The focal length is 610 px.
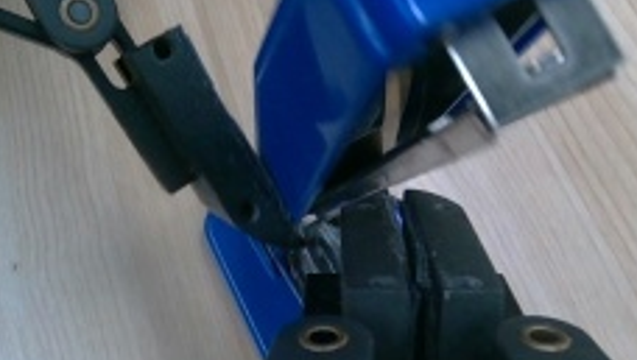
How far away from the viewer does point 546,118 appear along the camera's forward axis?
0.620 feet

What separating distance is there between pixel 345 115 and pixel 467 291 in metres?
0.027

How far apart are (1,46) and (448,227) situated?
6.72 inches

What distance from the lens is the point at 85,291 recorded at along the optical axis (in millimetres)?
164

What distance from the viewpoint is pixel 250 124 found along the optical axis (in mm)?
187

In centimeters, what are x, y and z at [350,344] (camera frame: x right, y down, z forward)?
(0.4, 1.9, 6.7)

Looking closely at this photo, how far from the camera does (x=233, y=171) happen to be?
0.095 m

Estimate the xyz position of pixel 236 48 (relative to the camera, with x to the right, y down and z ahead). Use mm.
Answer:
(-26, -42, 199)

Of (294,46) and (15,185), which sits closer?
(294,46)

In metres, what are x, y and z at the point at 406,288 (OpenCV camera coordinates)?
(0.011, 0.014, 0.074)

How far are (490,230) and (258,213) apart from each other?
0.313 feet

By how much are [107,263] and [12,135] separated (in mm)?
52

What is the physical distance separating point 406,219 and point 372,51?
0.113 ft

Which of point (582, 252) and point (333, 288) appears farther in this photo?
point (582, 252)

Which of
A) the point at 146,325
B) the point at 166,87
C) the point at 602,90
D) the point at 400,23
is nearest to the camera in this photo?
the point at 400,23

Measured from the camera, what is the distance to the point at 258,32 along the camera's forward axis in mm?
203

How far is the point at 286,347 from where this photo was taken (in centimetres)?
6.8

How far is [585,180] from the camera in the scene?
17.9 cm

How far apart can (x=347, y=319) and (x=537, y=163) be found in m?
0.128

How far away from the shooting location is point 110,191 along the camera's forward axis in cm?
17.7

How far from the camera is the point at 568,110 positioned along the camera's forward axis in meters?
0.190

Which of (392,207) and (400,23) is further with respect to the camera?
(392,207)

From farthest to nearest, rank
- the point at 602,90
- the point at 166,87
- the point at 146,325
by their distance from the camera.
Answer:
the point at 602,90 > the point at 146,325 > the point at 166,87
